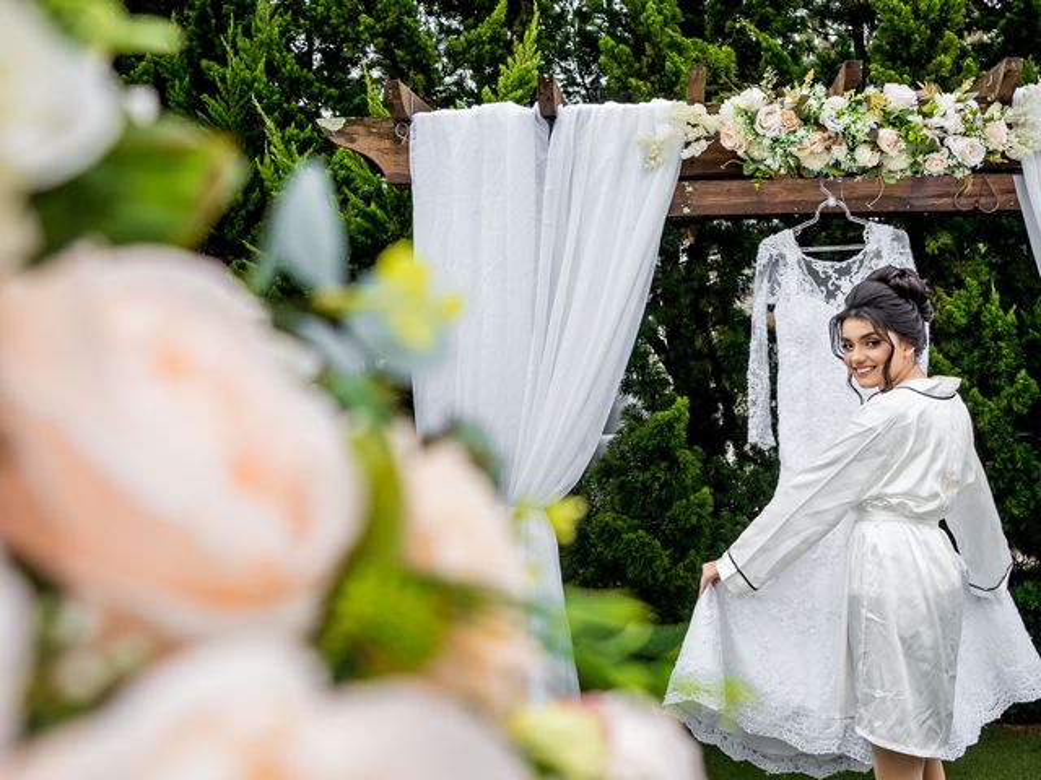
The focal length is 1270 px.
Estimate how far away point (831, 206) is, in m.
4.215
